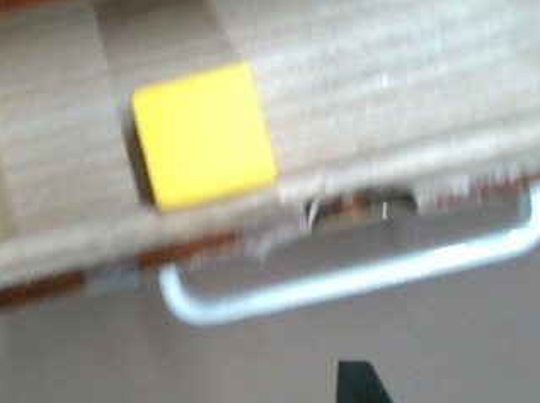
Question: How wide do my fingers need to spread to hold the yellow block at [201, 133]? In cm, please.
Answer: Approximately 5.0 centimeters.

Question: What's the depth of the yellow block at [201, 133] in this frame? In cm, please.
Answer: Depth: 26.4 centimeters.

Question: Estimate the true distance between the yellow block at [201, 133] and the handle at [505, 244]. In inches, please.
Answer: Straight line: 5.3 inches.

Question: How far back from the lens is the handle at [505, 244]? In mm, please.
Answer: Depth: 272 millimeters.

